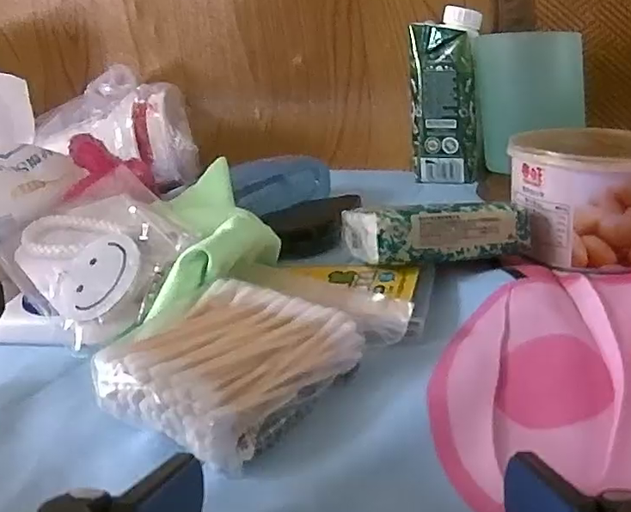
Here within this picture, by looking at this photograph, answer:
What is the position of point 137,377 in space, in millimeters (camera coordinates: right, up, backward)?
(-50, -33, -172)

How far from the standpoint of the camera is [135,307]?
22.8cm

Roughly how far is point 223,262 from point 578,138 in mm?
179

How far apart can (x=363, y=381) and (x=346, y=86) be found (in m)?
0.35

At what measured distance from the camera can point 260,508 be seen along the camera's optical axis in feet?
0.49

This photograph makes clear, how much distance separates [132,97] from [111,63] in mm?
115

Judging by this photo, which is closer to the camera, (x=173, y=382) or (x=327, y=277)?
(x=173, y=382)

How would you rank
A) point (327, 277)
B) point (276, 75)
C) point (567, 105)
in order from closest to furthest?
1. point (327, 277)
2. point (567, 105)
3. point (276, 75)

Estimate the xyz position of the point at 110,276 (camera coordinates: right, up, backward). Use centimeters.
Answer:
(-7.8, -0.7, -23.6)

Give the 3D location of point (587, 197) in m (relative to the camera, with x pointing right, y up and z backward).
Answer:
(0.110, 0.025, -0.243)

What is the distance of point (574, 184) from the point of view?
0.24m

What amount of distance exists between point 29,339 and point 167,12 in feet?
1.16

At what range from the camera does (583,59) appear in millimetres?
409

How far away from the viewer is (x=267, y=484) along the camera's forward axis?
15.8 cm

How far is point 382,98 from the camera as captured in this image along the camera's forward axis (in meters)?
0.49

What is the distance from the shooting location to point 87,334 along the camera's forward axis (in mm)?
228

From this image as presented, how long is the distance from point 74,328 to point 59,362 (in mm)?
17

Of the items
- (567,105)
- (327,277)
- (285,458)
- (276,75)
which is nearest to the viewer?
(285,458)

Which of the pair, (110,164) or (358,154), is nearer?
(110,164)

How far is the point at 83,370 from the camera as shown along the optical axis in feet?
0.75

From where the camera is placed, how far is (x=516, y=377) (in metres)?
0.18

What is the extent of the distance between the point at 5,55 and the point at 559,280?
574 mm
